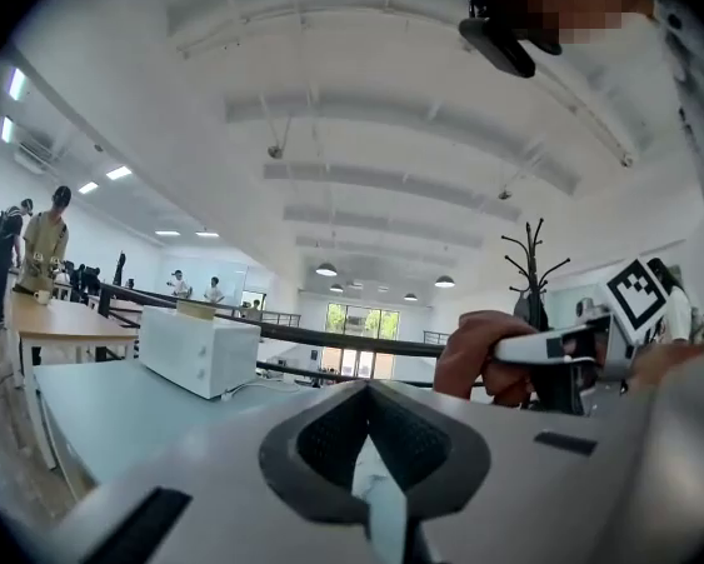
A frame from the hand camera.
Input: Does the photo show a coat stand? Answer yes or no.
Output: Yes
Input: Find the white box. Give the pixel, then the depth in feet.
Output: (198,350), 1.7 ft
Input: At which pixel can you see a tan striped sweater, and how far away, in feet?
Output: Not in this picture
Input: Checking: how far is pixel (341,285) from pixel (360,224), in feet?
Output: 8.5 ft
